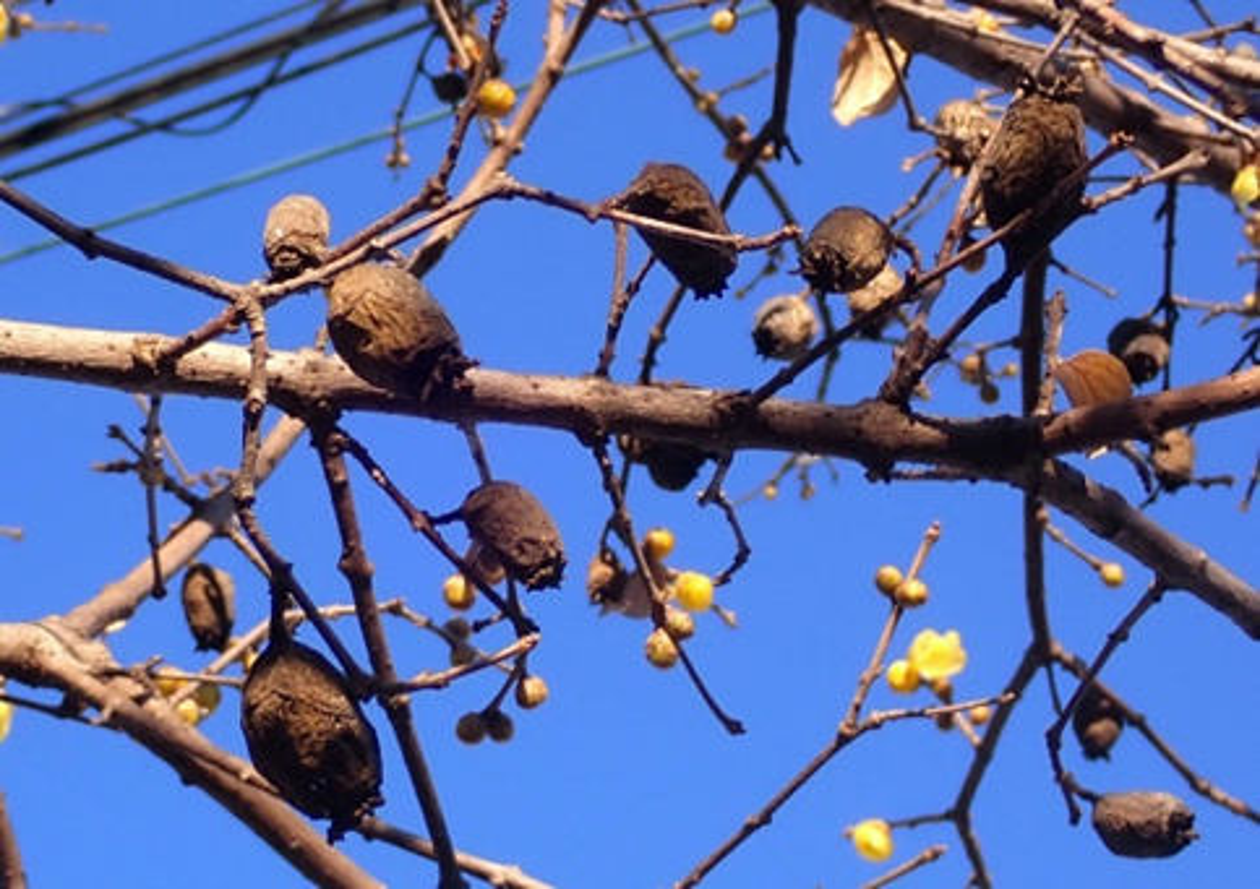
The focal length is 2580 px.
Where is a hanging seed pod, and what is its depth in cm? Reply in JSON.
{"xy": [311, 736], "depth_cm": 50.8}
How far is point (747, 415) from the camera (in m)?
0.57
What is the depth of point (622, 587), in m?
0.77
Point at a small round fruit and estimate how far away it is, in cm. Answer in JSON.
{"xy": [846, 251], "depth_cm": 55.5}
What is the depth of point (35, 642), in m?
0.73
